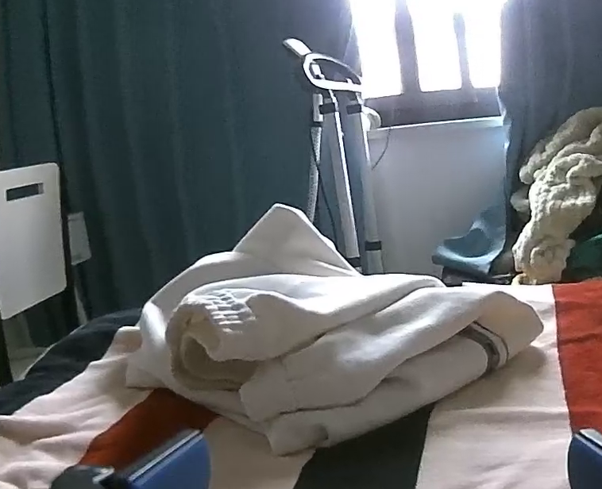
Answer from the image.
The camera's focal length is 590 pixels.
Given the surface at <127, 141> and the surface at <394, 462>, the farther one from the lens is the surface at <127, 141>.
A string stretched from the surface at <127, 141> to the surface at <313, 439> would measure 1.65 m.
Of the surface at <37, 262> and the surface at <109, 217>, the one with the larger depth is the surface at <109, 217>.
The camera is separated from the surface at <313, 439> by 0.46 m.
